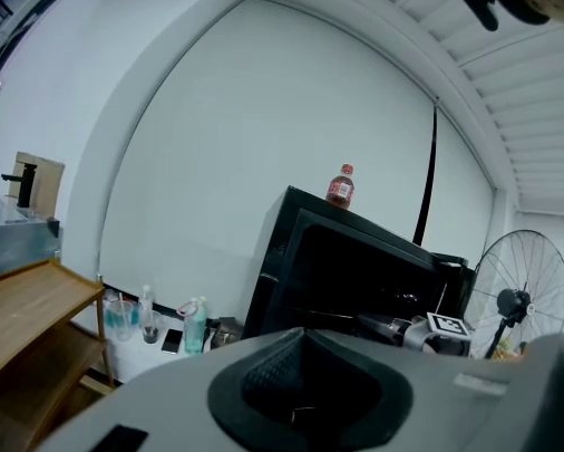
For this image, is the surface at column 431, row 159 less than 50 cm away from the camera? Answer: No
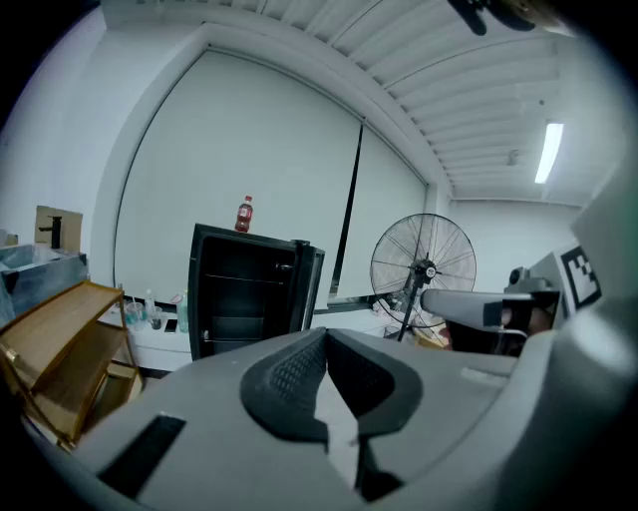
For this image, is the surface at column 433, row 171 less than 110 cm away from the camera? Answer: No
